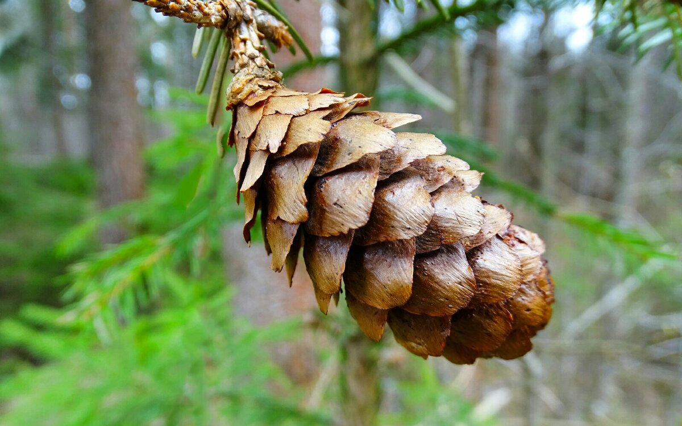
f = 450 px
Q1. checking depth order, the twig seen at <419, 82> or the green leaf seen at <218, 82> nearer the camera?
A1. The green leaf.

Q2. Distance of the pine cone seen at <387, 225> from the lens?
A2. 95 mm.

Q3. Depth to point <315, 213>, please.
A3. 96 mm.

Q4. What is the depth value of point <447, 242>?
A4. 96 mm.

